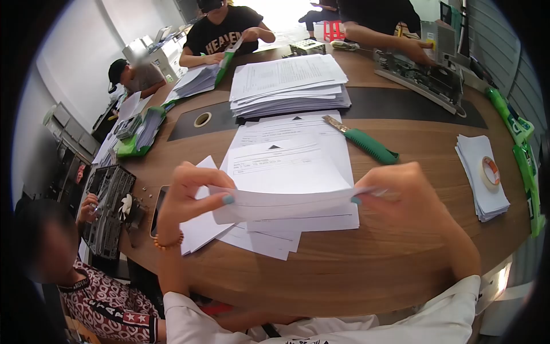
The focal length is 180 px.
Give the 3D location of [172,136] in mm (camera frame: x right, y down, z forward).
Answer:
(-555, -189, 756)

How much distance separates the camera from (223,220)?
0.641 feet

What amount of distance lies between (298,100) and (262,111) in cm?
10.3

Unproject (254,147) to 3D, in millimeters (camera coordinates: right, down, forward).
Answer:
(-64, -61, 397)

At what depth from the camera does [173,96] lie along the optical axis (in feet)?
2.34

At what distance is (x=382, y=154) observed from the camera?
0.32 m

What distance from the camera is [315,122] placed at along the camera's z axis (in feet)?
1.37

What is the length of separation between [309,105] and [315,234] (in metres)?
0.32

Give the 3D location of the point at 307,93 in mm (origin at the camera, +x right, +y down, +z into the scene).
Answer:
(65, -210, 428)

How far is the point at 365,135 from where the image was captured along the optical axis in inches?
13.61

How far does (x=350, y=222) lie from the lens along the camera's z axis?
29.1cm

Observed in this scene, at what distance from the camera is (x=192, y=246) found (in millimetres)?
321

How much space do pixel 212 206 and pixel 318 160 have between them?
24.4cm

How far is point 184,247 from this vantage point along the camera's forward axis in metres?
0.32

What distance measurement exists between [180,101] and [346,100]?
0.67m

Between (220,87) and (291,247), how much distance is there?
0.64m

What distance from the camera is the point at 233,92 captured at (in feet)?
1.59

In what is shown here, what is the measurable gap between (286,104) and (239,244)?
35.6 centimetres
